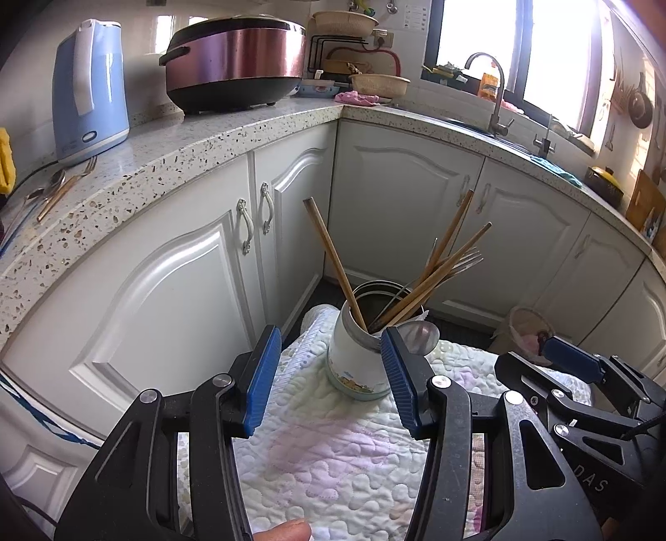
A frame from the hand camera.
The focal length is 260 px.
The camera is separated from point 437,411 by 0.067 m.
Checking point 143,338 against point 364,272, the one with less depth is point 143,338.
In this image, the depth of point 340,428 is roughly 0.267 m.
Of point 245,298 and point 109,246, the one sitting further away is point 245,298.
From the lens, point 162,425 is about 0.060 m away.
